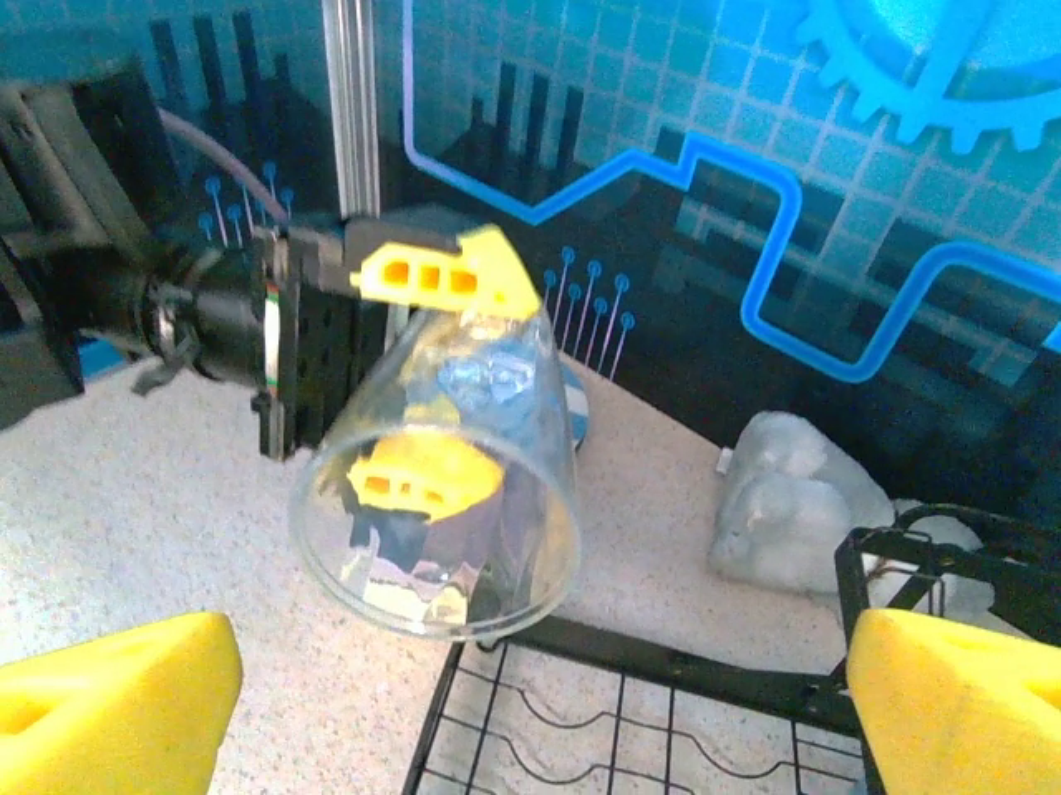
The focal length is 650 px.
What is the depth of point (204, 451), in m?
0.620
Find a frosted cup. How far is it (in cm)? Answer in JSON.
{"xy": [436, 517], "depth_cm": 19.8}
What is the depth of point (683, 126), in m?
0.573
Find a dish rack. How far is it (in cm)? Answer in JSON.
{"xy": [624, 749], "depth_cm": 46.4}
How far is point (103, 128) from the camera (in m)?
0.214
